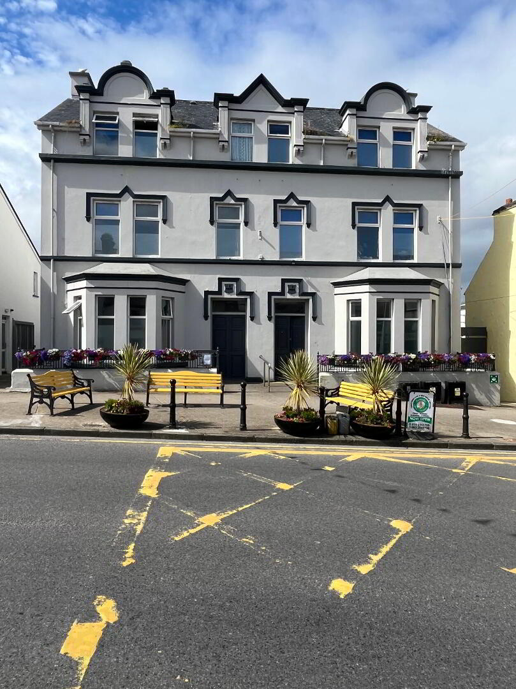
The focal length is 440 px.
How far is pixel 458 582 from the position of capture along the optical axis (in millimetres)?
3816

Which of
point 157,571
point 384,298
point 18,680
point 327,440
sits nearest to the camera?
point 18,680

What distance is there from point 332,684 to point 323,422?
7.21 m

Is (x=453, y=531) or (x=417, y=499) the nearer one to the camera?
(x=453, y=531)

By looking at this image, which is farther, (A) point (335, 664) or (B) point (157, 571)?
(B) point (157, 571)

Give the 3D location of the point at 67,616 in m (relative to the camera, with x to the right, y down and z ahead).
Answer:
(-1.37, 1.95, 3.19)

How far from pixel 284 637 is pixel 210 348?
15.8 metres

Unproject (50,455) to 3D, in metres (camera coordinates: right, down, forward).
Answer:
(-3.57, 1.90, 7.62)

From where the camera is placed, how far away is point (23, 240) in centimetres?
2691

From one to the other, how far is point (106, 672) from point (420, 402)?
843 centimetres

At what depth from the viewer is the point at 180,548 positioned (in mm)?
4270

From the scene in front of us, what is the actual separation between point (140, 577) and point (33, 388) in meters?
8.80

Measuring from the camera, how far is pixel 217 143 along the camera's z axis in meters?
18.6

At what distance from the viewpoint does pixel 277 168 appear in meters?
18.6

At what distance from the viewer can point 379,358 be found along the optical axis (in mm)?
10492

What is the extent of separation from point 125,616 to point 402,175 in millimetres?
19918

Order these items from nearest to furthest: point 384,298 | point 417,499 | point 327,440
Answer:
point 417,499, point 327,440, point 384,298

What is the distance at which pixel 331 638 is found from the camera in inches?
119

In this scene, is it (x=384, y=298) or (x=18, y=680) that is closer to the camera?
(x=18, y=680)

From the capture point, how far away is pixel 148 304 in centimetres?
1695

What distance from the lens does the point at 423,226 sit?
1944 cm

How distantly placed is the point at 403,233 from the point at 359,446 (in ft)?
43.7

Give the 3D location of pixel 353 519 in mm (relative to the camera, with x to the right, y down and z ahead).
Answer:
(1091, 2011, 5102)
